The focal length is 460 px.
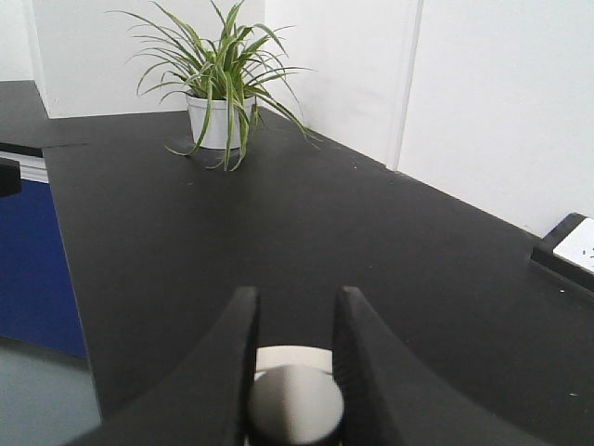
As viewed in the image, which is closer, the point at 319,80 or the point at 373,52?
the point at 373,52

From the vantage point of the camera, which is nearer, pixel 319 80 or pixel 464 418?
pixel 464 418

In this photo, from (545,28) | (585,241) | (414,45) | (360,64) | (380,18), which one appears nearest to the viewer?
(585,241)

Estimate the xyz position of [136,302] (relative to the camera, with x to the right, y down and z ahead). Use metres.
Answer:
(-0.205, 0.118, 0.588)

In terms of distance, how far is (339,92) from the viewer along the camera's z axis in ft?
4.193

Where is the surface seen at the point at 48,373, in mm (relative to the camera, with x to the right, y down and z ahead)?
(-767, 504, 1423)

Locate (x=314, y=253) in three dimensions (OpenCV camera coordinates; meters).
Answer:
(0.028, 0.068, 0.724)

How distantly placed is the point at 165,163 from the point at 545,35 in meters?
0.794

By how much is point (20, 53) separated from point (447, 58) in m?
1.751

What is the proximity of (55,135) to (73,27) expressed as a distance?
0.328 metres

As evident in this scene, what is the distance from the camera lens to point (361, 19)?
114.5 centimetres

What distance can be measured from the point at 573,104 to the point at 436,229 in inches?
11.49

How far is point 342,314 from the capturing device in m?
0.106

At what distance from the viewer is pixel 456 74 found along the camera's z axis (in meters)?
0.919

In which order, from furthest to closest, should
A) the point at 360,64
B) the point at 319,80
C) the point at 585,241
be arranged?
the point at 319,80 → the point at 360,64 → the point at 585,241

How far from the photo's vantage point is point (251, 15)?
5.107 ft

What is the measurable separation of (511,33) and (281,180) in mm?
517

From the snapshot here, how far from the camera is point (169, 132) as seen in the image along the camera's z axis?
4.229ft

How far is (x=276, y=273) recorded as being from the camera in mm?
667

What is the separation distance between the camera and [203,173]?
3.332ft

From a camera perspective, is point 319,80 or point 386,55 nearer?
point 386,55

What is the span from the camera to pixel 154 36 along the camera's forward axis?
1.410 metres

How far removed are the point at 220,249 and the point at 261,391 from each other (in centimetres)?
64.1
